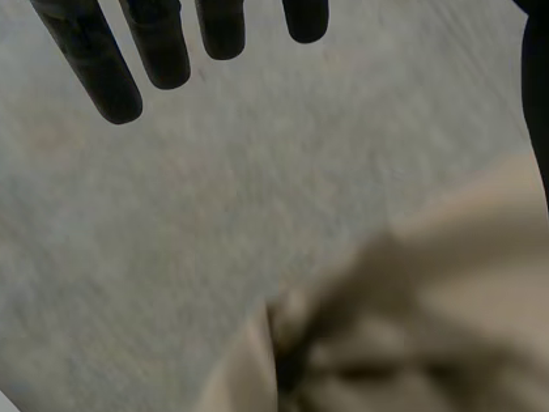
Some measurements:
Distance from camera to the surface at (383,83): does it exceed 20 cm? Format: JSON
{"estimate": true}
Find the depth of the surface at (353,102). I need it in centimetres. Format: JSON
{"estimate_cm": 52.2}
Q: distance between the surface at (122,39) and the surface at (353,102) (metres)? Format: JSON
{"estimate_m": 0.228}
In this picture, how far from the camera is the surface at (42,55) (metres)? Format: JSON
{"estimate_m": 0.495}
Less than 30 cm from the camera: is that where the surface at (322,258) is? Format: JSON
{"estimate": false}
